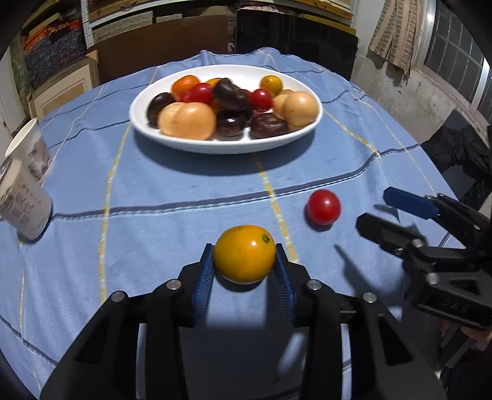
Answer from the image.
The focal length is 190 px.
Set the gripper width for the orange fruit near (245,249): how wide is it?
approx. 0.037 m

Depth to the white oval plate, please.
approx. 0.291 m

Compare the depth of the dark fruit near (161,100) and the orange fruit near (245,249); which is closer to the camera?
the orange fruit

